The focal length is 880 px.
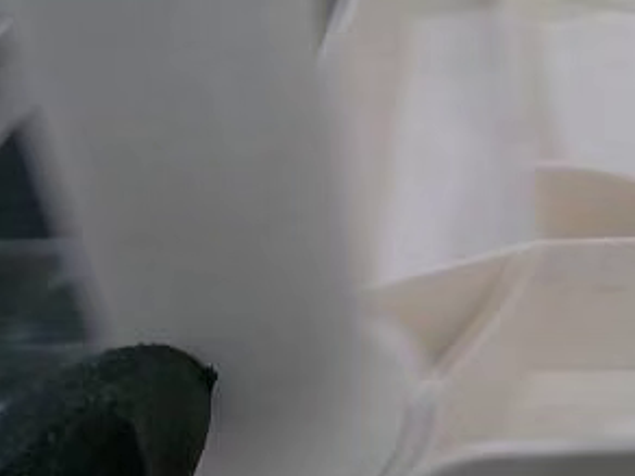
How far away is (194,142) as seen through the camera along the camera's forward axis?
98 millimetres

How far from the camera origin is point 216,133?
3.87 inches

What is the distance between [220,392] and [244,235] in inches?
0.82

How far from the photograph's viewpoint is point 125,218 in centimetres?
10.3

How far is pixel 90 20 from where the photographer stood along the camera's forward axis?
3.65 inches

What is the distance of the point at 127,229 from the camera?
0.104m

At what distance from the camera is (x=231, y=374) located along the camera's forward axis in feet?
0.363

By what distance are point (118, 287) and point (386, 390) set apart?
0.138 feet

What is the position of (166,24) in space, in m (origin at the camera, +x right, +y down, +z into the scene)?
(-0.015, -0.022, 0.093)

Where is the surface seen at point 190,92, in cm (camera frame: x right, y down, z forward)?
(-1.3, -1.5, 9.6)

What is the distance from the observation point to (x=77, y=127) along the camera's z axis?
9.9 cm

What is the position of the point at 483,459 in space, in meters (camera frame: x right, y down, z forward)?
(0.024, 0.032, 0.125)

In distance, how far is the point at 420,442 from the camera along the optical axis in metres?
0.127

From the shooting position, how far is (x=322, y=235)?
0.110 m
